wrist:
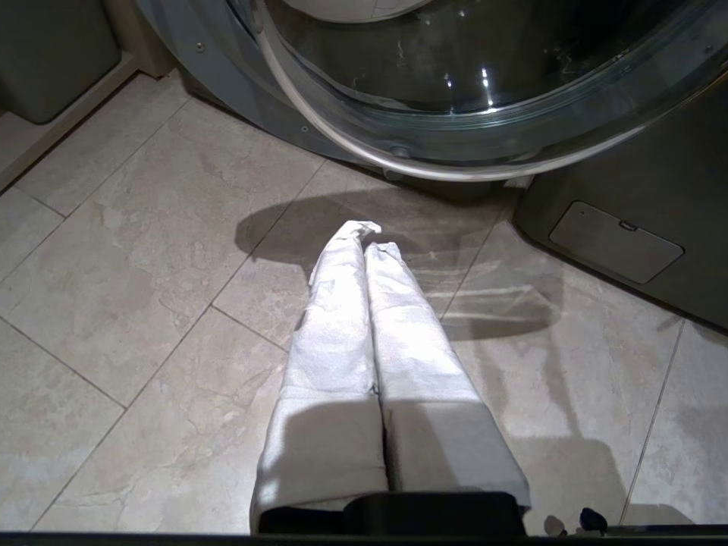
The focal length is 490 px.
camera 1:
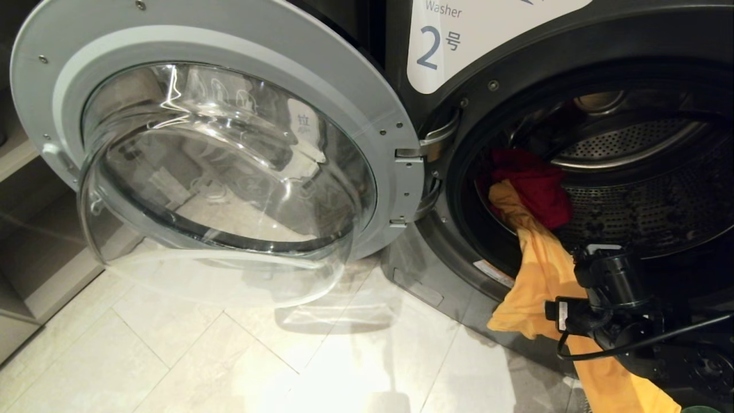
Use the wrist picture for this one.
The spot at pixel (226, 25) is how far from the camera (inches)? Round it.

15 in

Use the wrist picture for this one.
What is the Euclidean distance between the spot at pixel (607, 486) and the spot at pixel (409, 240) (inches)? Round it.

19 in

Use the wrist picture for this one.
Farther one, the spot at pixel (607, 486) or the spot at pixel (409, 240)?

the spot at pixel (409, 240)

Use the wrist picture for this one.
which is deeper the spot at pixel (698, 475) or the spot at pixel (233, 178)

the spot at pixel (233, 178)

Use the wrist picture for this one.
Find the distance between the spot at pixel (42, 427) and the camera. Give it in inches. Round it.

27 in

